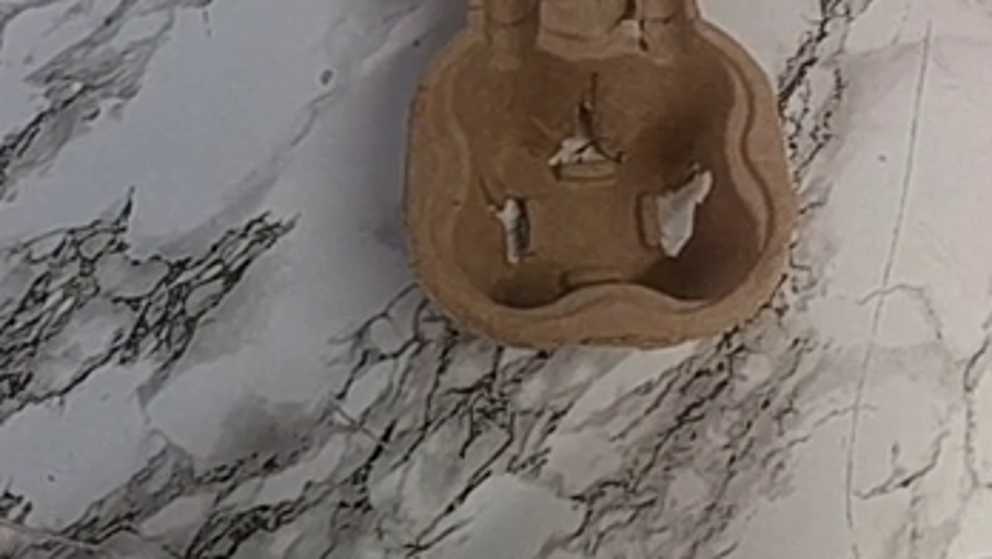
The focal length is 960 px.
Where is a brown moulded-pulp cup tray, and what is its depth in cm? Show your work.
Location: (600, 181)
Endpoints: (434, 62), (751, 62)
Apparent size = 751 - 434 = 317 px
Physical size ≈ 9.2 cm
Distance from the camera = focal length · physical size / apparent size = 960 · 9.2 / 317 = 27.9 cm
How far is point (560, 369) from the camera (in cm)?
27.2
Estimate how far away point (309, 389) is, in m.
0.275
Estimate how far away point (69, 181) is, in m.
0.320
